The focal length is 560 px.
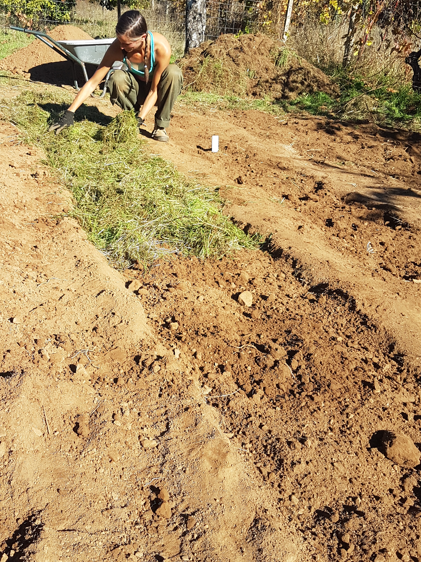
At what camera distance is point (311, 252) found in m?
3.93

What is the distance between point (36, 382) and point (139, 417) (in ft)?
1.64

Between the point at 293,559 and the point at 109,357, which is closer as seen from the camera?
the point at 293,559

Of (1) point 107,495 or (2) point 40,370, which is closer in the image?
(1) point 107,495

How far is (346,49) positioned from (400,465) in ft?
25.7

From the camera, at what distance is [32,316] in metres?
3.02

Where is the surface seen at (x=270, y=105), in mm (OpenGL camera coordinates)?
(841, 2472, -7927)

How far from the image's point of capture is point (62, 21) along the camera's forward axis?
12315 millimetres

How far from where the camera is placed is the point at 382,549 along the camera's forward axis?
2151mm

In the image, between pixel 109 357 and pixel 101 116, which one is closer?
pixel 109 357

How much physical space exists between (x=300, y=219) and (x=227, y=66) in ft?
15.8

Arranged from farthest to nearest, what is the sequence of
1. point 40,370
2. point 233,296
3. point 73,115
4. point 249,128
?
point 249,128, point 73,115, point 233,296, point 40,370

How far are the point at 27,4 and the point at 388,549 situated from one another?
12.5 metres

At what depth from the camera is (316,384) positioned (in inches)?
113

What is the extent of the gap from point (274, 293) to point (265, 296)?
0.07 m

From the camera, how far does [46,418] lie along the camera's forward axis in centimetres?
244

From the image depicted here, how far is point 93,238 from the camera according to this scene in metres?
3.91

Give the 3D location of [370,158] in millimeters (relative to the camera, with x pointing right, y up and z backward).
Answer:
(1686, 1296, -6026)

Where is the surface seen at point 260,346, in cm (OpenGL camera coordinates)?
(27, -35, -312)

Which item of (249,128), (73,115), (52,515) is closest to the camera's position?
(52,515)

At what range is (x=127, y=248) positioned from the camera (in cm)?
382

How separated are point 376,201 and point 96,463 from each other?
3.50 meters

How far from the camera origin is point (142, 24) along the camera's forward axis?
15.8ft
